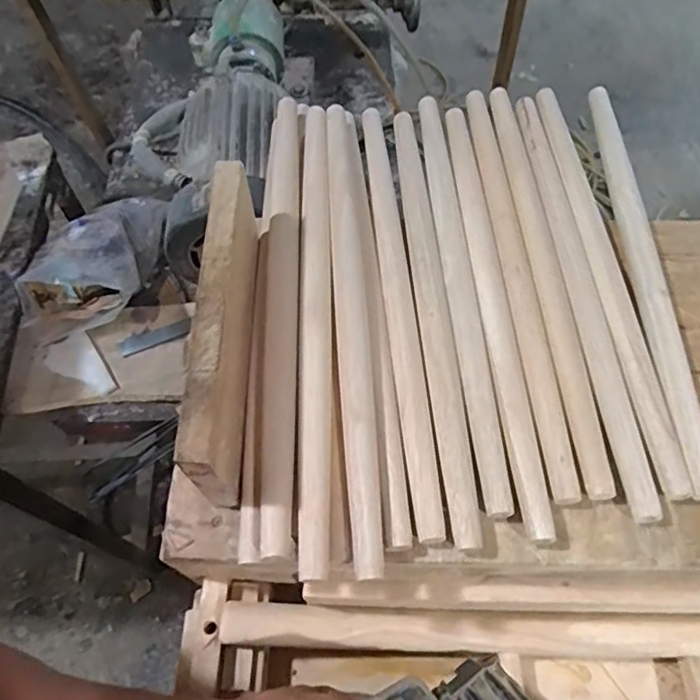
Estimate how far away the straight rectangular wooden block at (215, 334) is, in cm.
41.1
